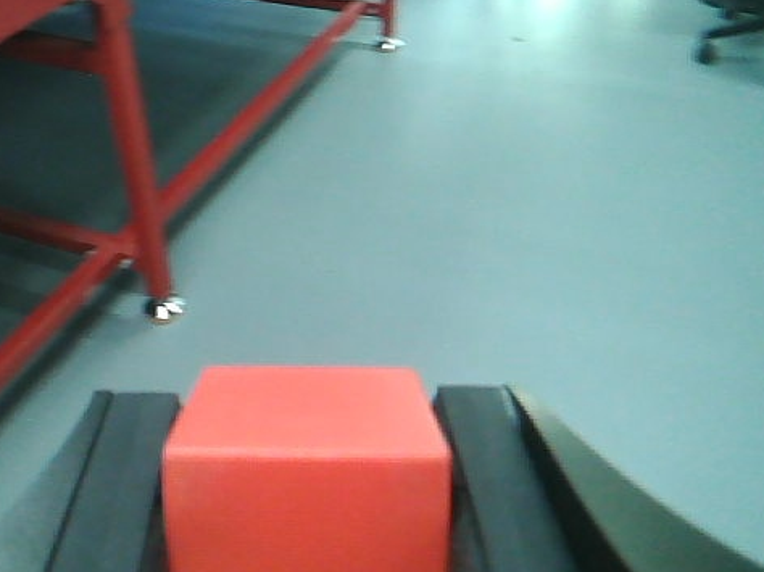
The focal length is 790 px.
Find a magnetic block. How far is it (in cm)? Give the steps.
Location: (307, 476)
Edges: (163, 502), (448, 502)
Apparent size = 448 − 163 = 285 px
Real size ≈ 3.5 cm
Depth = focal length × real size / apparent size = 790 × 3.5 / 285 = 9.7 cm
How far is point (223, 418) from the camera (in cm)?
10.5
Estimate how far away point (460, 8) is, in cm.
284.9
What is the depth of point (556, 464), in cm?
9.6
